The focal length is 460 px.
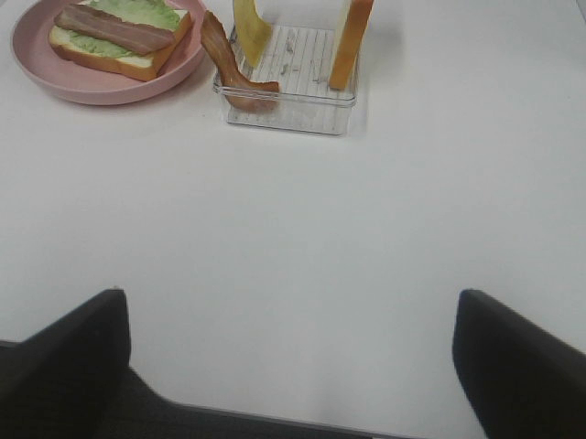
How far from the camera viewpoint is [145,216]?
1.254ft

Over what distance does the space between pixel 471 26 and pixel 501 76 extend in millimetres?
90

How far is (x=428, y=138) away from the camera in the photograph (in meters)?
0.442

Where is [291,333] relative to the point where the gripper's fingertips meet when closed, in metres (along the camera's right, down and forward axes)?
(-0.001, 0.062, 0.207)

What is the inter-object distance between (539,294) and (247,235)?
0.229m

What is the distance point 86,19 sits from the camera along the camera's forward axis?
0.487 metres

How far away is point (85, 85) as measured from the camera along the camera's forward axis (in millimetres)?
469

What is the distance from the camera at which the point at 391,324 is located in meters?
0.334

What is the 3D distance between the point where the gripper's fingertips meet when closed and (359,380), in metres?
0.214

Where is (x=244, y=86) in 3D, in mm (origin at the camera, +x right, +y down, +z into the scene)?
(-46, -110, 430)

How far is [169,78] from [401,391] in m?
0.347

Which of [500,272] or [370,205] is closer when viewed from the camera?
[500,272]

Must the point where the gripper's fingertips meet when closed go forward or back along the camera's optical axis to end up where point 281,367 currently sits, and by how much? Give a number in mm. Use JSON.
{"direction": "forward", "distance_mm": 194}

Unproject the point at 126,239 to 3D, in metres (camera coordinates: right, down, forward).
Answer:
(-0.134, 0.029, 0.369)

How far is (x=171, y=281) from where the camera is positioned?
0.349 m

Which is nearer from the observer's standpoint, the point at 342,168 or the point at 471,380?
the point at 471,380

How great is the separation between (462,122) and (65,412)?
0.441m

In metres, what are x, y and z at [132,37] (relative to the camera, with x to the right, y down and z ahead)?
(-0.164, -0.169, 0.470)

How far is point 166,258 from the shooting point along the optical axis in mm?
360

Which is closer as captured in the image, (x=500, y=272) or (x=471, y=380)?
(x=471, y=380)

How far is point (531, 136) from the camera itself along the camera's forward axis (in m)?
0.447

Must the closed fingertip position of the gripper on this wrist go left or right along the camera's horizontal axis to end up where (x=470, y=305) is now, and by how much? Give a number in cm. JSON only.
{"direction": "right", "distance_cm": 4.3}

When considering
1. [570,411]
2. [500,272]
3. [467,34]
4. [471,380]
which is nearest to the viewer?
[570,411]

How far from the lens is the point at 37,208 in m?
0.385

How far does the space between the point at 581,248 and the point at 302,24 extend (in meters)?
0.375

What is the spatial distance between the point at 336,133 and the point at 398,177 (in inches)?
2.96

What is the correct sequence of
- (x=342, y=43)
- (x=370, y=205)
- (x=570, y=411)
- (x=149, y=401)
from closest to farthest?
(x=570, y=411) → (x=149, y=401) → (x=370, y=205) → (x=342, y=43)
